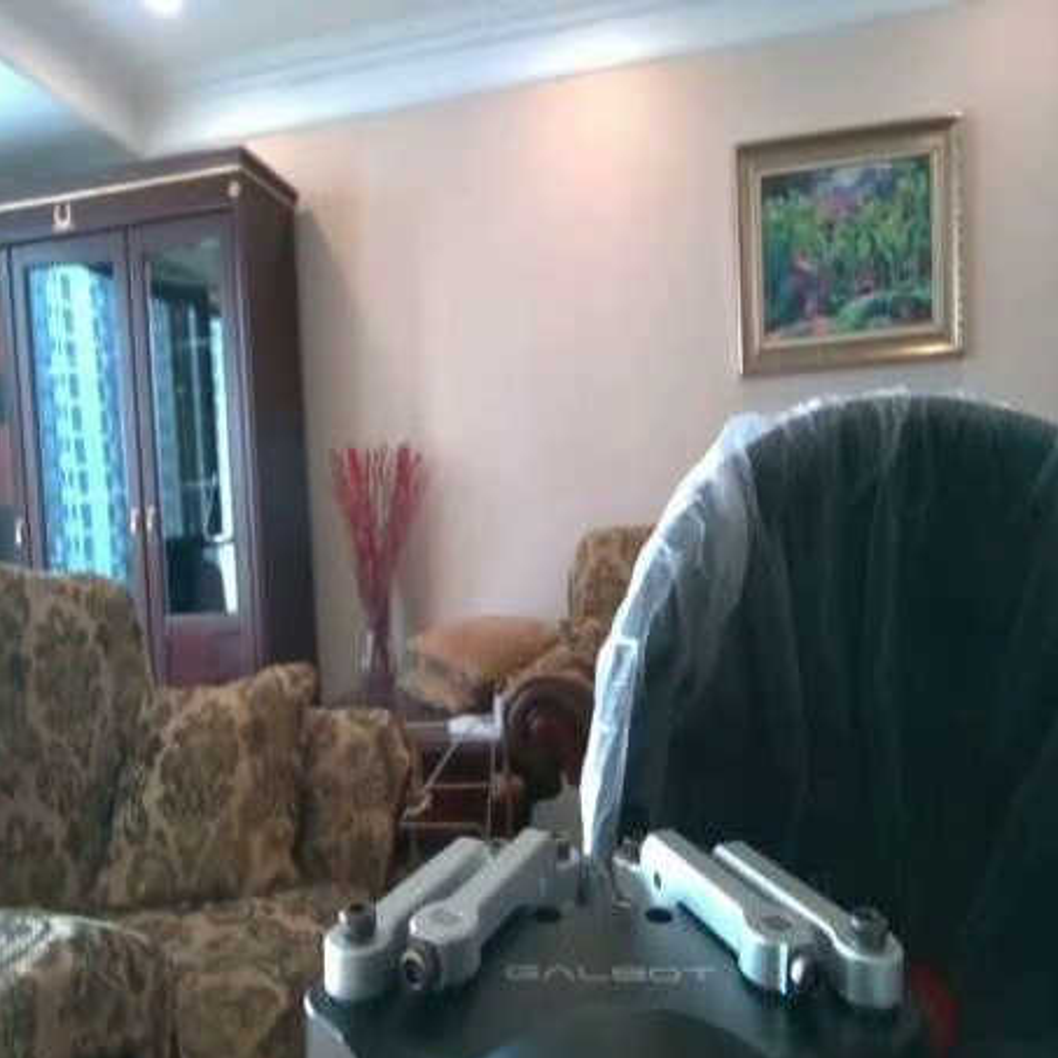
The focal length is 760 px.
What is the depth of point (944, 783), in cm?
24.6
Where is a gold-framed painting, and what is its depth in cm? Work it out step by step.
Pixel: (851, 216)
Edges: (738, 248), (962, 242)
Size in pixels = sqrt((962 - 738)^2 + (248 - 242)^2) = 224 px
Actual size: about 77.7 cm
Depth = focal length * actual size / size in pixels = 760 * 77.7 / 224 = 263.6 cm
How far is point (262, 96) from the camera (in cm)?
320.2
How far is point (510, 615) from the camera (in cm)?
302.1
